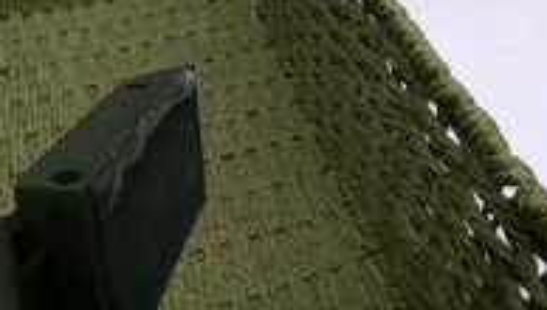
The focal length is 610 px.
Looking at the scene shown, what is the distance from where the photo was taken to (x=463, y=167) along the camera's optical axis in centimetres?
15.2

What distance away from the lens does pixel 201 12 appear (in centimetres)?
37.3

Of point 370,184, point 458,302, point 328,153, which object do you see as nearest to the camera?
point 458,302

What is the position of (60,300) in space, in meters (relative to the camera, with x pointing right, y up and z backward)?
(-0.025, -0.017, -0.080)

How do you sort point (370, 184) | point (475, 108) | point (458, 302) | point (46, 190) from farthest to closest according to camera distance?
point (370, 184) → point (458, 302) → point (475, 108) → point (46, 190)

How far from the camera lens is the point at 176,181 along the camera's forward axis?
0.10m

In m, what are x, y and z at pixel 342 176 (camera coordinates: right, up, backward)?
(0.031, -0.009, -0.270)

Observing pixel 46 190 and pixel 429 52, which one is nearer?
pixel 46 190

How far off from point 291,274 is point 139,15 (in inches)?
7.90

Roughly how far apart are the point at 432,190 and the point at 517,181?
4.6cm

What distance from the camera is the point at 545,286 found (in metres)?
0.13

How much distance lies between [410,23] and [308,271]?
12.0 centimetres

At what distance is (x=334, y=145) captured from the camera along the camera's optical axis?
0.27m

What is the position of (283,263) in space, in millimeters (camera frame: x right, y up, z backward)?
(5, -44, -254)

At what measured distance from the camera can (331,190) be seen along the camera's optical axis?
276 mm

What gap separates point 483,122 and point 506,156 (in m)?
0.01

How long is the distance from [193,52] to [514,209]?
24.8 cm

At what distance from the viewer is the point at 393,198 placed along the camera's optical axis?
0.21 meters

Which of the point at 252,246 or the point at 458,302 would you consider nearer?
the point at 458,302

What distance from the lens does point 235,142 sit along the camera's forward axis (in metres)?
0.30

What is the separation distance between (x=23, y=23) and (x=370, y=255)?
9.88 inches

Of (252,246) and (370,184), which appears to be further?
(252,246)

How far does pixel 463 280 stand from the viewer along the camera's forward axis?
167 millimetres
